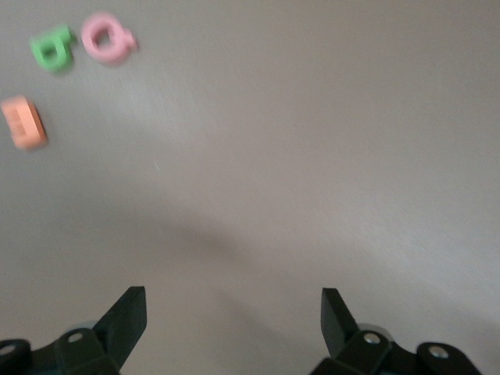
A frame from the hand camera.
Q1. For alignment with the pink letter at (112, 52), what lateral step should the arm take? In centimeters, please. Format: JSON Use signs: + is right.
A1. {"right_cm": -9.7}

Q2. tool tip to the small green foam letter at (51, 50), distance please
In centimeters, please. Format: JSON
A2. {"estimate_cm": 23.6}

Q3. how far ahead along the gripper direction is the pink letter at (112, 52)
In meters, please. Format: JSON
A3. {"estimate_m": 0.080}

